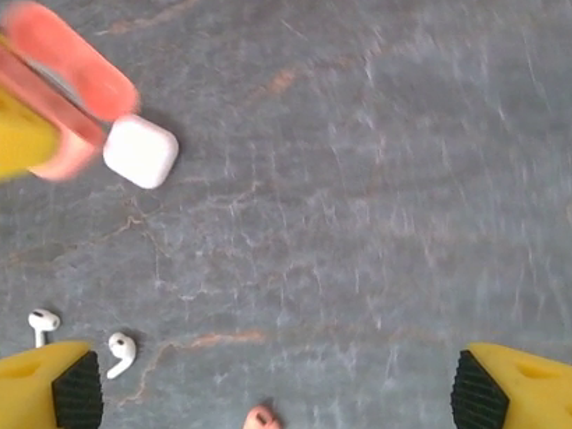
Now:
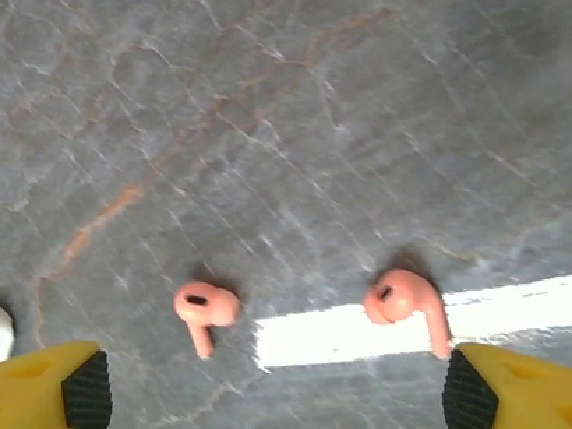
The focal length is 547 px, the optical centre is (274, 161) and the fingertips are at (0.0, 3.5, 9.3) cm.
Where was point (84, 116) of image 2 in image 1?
[257, 280]
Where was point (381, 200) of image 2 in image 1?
out of view
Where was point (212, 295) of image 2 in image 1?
[270, 421]
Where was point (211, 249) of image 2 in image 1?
[282, 395]
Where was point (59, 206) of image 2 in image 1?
[210, 314]
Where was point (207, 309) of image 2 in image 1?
[262, 427]
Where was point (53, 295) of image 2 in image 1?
[171, 358]
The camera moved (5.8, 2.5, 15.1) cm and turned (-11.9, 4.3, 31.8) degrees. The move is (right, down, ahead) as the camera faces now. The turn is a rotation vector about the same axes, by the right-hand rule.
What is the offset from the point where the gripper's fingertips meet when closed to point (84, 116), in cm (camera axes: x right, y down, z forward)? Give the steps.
Match in image 1: (257, 280)
Lens distortion: small
Without the rotation = (257, 280) rotated by (11.9, -4.3, -31.8) degrees = (252, 173)
Disparity in x = 252 − 84 = 168 px
Pixels from centre = 252 − 274 = -22 px
Depth = (focal length × move right − pixels from centre × move ahead) ÷ disparity = (547 × 5.8 − (-22) × 15.1) ÷ 168 = (3172.6 − (-332.2)) ÷ 168 = 3504.8 ÷ 168 = 20.9 cm
Right of the camera = (x − centre x) × depth ÷ focal length = (84 − 274) × 20.9 ÷ 547 = -7.3 cm
Down from the camera = (y − centre y) × depth ÷ focal length = (116 − 161) × 20.9 ÷ 547 = -1.7 cm
From the fingertips = (right, down, depth) − fingertips = (-7.3, -1.7, 20.9) − (0.0, 3.5, 9.3) = (-7.3, -5.2, 11.6) cm
Is that point where the fingertips would close? no
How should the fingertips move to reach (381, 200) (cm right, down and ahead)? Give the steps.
Match in image 1: out of view, so can't triangulate
Depth by eye ≈ 17.3 cm
Right of the camera = (x − centre x) × depth ÷ focal length = (381 − 274) × 17.3 ÷ 547 = 3.4 cm
Down from the camera = (y − centre y) × depth ÷ focal length = (200 − 161) × 17.3 ÷ 547 = 1.2 cm
From the fingertips = (right, down, depth) − fingertips = (3.4, 1.2, 17.3) − (0.0, 3.5, 9.3) = (3.4, -2.3, 8.0) cm
Is that point where the fingertips would close? no
